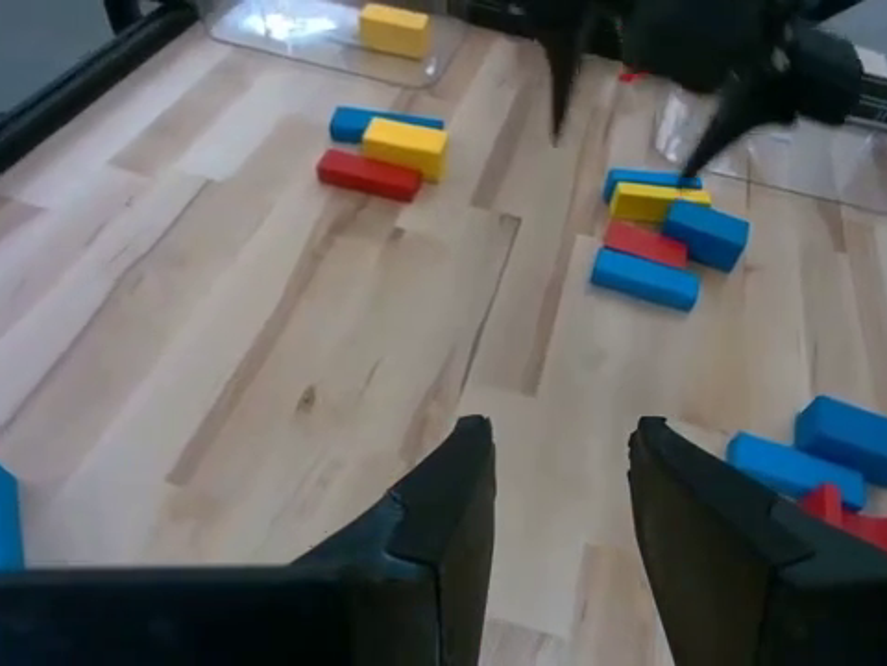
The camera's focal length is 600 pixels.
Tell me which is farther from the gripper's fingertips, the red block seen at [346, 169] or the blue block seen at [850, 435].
the red block
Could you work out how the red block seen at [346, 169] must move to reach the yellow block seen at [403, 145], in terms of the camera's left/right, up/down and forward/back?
right: 1.7 inches / up: 0.7 inches / forward: 0.1 inches
